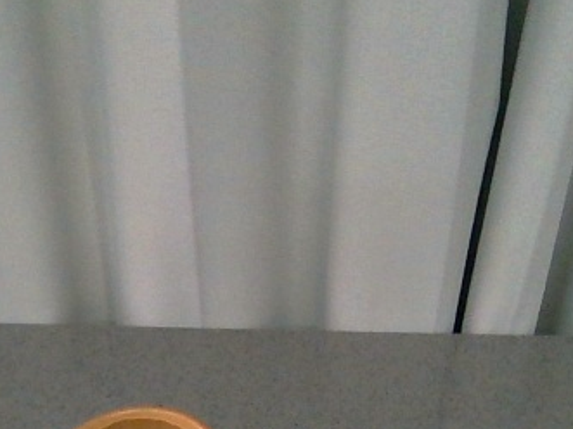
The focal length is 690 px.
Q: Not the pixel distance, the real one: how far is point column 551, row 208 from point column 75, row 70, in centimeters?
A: About 41.2 centimeters
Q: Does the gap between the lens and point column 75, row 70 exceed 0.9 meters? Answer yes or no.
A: No
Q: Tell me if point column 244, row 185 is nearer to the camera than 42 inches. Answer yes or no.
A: Yes
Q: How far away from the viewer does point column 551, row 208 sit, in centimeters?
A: About 60.9 centimeters
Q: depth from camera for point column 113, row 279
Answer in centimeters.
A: About 64.0 centimeters
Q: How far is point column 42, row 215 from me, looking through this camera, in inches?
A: About 23.4 inches
